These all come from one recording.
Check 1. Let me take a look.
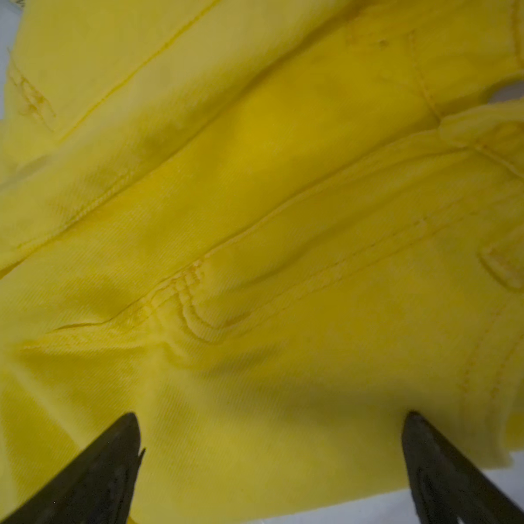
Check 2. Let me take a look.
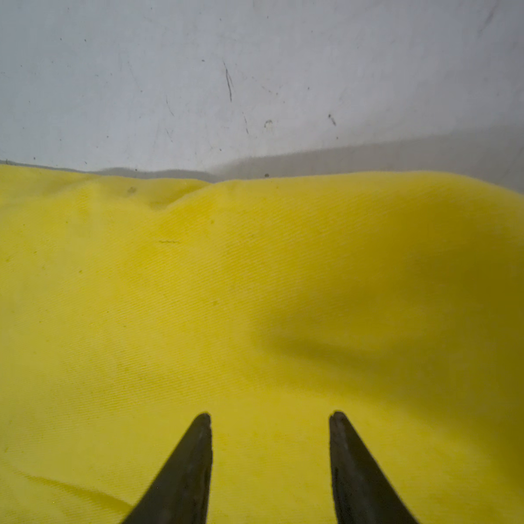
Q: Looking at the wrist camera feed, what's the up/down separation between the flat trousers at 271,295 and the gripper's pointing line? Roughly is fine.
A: In the end effector frame, the vertical misalignment between the approach axis and the flat trousers at 271,295 is 2 centimeters up.
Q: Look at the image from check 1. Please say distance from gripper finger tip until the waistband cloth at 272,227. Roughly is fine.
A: Distance from the fingertips to the waistband cloth at 272,227: 7 centimeters.
